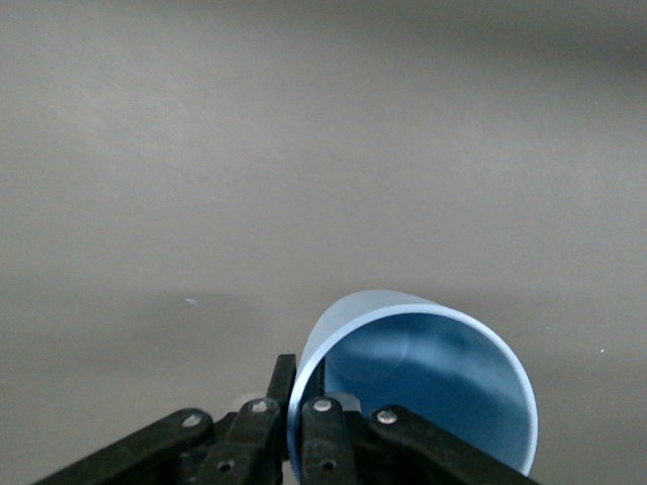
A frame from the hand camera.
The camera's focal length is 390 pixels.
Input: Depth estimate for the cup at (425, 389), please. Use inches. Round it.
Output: 8
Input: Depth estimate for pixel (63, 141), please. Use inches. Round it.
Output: 14
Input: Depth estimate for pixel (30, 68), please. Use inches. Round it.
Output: 14
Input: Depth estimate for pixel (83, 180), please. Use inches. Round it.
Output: 14
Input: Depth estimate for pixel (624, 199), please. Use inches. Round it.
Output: 16
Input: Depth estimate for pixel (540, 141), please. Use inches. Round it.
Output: 15
